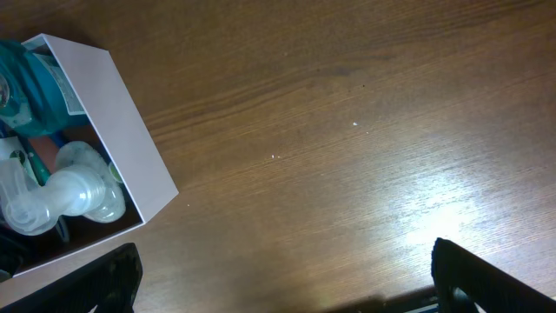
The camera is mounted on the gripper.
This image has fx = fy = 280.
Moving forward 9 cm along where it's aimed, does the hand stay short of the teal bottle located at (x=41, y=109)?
yes
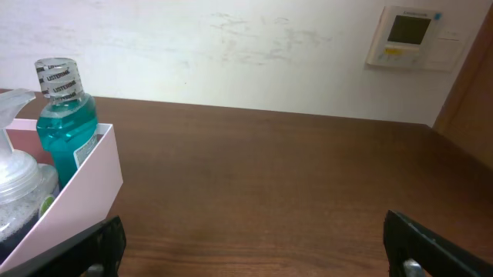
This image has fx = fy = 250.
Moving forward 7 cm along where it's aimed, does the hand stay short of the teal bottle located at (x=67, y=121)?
yes
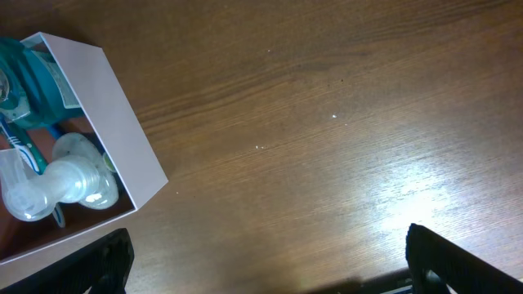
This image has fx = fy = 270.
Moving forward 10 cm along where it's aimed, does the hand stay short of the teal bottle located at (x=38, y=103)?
yes
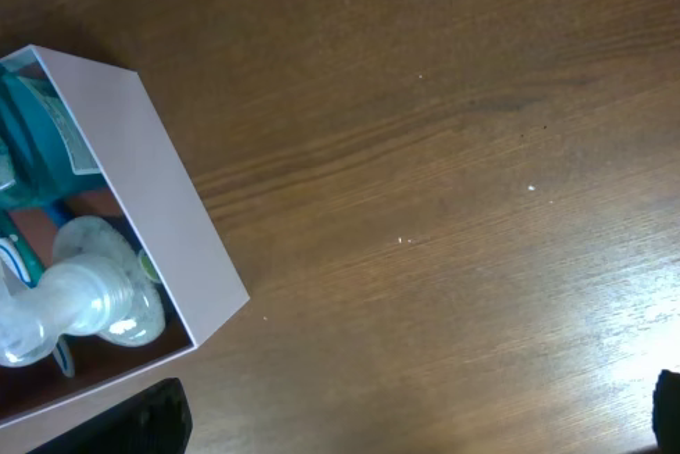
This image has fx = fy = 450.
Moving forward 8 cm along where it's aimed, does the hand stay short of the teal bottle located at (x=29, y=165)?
yes
